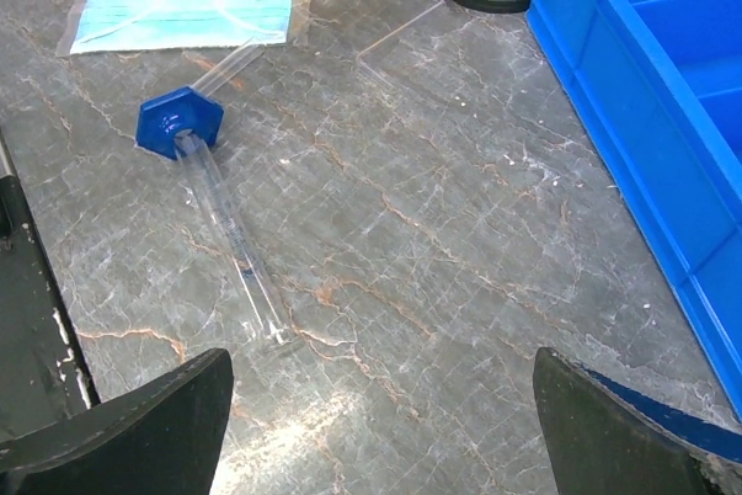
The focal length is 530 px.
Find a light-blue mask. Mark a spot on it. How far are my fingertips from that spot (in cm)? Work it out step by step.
Where the fingertips would meet: at (381, 357), depth ~ 15.0 cm
Light-blue mask: at (123, 25), depth ~ 42.7 cm
Forward = object depth - fingertip depth = 42.7 - 15.0 = 27.7 cm
Right of the fingertips ~ -21.2 cm
Down from the fingertips ~ -23.7 cm
Total distance = sqrt(forward**2 + right**2 + down**2) = sqrt(27.7**2 + (-21.2)**2 + (-23.7)**2) = 42.2 cm
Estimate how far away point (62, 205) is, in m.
0.351
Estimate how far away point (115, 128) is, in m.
0.379
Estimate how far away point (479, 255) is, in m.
0.320
